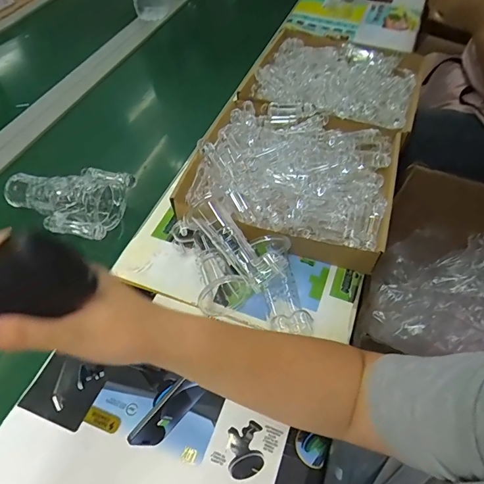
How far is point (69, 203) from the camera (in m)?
0.556
